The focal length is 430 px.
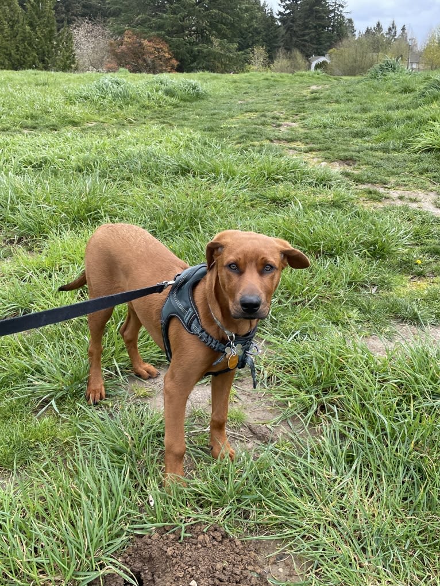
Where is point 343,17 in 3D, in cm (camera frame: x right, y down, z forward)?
(1429, -3182, 4984)

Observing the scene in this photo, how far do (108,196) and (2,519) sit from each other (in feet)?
12.3

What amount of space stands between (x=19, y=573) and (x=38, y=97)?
34.6 feet

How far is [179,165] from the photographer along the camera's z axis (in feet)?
19.6

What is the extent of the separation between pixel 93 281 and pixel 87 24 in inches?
1617

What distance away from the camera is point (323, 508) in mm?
2045

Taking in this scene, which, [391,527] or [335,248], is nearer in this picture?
[391,527]

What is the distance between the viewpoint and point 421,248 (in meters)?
4.52

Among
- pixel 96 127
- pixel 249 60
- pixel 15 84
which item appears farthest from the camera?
pixel 249 60

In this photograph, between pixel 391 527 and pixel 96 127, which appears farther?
pixel 96 127

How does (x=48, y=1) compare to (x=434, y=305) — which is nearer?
(x=434, y=305)

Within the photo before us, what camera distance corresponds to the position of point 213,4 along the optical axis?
32.2 metres

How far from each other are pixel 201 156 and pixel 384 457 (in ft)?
16.1

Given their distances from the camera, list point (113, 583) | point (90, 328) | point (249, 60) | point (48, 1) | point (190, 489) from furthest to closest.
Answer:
1. point (249, 60)
2. point (48, 1)
3. point (90, 328)
4. point (190, 489)
5. point (113, 583)

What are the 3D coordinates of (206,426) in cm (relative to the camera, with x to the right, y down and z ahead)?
(-8, 82, 264)

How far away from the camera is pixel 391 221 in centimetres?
477

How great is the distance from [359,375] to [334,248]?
73.0 inches

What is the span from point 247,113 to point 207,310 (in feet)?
32.7

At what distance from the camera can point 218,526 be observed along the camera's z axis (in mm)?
1988

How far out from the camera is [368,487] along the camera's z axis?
219 cm

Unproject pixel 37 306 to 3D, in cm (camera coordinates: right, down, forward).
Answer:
(-147, 11, 348)

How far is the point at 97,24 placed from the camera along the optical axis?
36594mm

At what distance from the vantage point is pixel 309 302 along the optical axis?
365 cm
